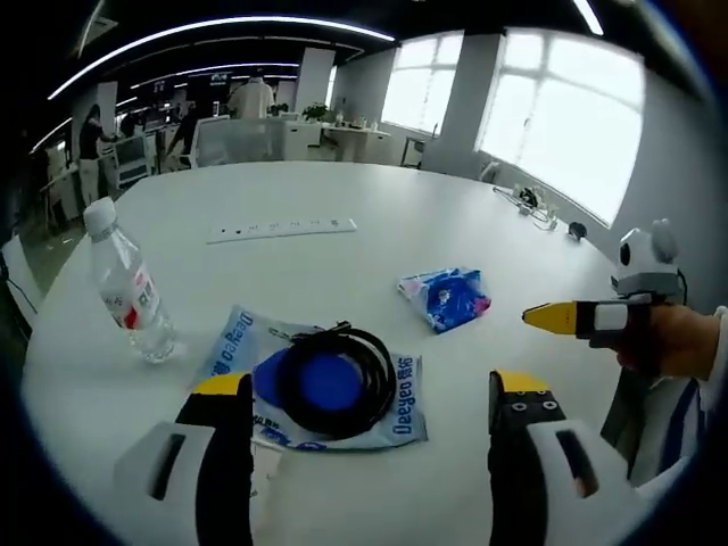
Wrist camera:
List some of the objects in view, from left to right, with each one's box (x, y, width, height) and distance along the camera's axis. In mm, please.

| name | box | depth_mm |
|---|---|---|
| blue white plastic package | [198, 306, 229, 144] | 219 |
| white power strip | [207, 218, 150, 27] | 393 |
| coiled black cable | [276, 322, 120, 117] | 228 |
| green potted plant | [303, 104, 26, 18] | 2937 |
| blue white plastic package | [397, 267, 94, 66] | 337 |

